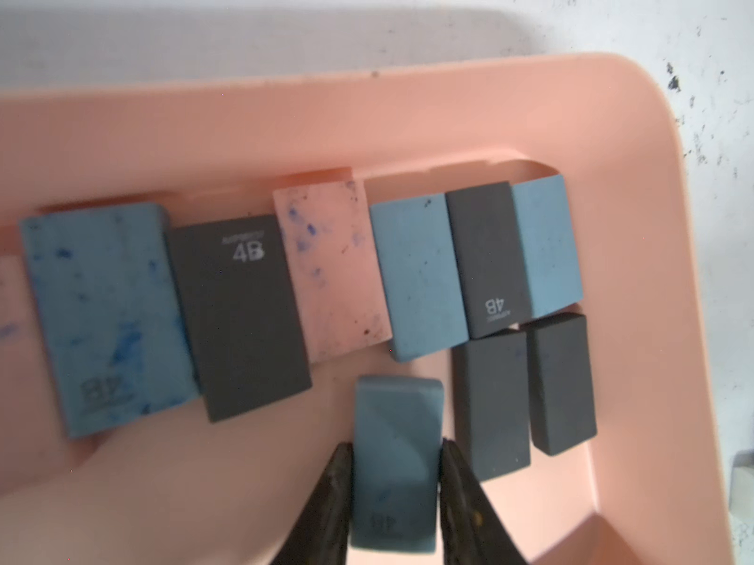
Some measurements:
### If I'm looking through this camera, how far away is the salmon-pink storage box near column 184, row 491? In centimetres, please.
Roughly 8.2 centimetres.

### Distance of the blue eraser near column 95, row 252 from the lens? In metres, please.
Roughly 0.069 metres.

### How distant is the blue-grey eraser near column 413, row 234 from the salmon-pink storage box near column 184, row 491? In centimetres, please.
Roughly 8.8 centimetres.

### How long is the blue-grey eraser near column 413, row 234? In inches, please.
Roughly 1.7 inches.

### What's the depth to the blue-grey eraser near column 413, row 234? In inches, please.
Roughly 3.7 inches.

